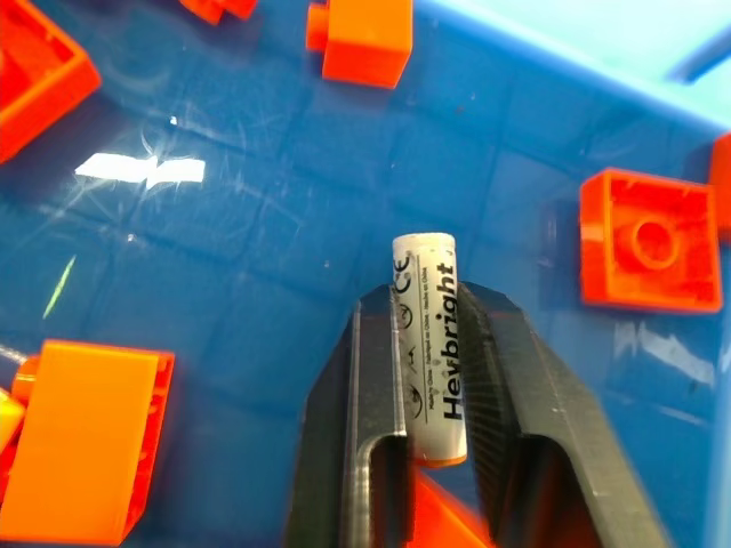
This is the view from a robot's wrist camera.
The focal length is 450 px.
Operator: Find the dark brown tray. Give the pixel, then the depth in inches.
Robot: This photo doesn't show any dark brown tray.
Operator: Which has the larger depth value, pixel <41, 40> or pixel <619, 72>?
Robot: Pixel <619, 72> is further.
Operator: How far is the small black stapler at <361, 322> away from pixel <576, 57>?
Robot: No small black stapler in view, so I can't say.
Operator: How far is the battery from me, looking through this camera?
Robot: Somewhere near 3.7 inches.
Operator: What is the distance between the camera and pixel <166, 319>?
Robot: That's 4.5 inches.
